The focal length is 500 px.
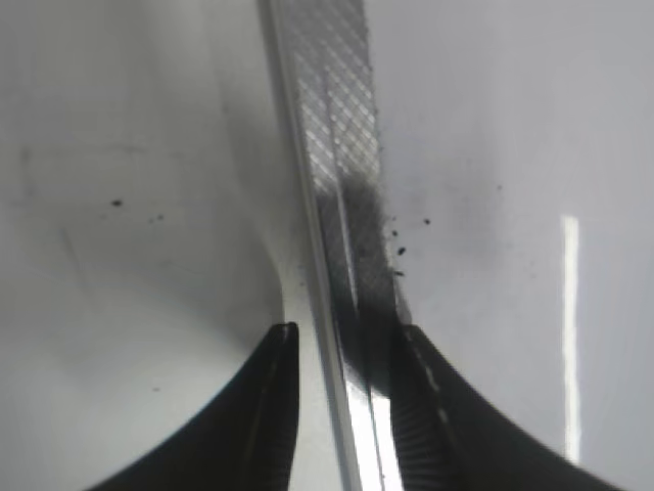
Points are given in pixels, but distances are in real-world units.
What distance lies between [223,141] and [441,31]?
0.161 ft

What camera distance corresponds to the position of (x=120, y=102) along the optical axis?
95mm

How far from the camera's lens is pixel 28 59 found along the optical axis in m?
0.09

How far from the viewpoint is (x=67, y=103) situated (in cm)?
9.3

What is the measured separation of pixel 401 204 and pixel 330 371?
4.3cm

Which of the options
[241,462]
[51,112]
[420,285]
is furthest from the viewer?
[420,285]

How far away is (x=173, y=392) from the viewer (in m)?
0.11

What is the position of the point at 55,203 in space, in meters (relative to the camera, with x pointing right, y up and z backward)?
(-0.052, 0.005, -0.097)

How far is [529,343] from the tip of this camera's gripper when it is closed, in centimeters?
5.0

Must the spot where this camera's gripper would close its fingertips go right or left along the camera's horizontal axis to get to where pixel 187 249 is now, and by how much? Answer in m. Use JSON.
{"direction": "left", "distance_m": 0.031}

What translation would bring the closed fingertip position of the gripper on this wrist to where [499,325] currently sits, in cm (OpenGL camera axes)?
(4.0, 1.1, -0.6)

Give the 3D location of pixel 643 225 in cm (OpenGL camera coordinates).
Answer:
(7.9, 0.1, -12.7)

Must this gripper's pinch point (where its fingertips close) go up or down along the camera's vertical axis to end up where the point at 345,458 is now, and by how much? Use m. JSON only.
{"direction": "down", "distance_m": 0.021}

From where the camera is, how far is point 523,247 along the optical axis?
0.395 feet

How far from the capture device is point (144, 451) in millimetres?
116

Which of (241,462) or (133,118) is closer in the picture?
(241,462)

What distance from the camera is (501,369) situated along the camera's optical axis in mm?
129

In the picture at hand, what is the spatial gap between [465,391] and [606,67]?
0.257 feet

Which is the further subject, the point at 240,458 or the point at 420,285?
the point at 420,285

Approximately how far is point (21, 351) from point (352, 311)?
0.224ft

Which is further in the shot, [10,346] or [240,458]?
[10,346]

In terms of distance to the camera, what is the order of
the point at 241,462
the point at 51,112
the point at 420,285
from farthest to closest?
the point at 420,285 → the point at 51,112 → the point at 241,462

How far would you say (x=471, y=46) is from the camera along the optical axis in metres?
0.10

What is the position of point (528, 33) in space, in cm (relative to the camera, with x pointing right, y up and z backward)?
(4.2, 4.1, -10.6)

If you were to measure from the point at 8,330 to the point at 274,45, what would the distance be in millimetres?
77

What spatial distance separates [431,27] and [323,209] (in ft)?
0.14

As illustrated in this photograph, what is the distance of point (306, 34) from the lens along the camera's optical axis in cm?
9.1
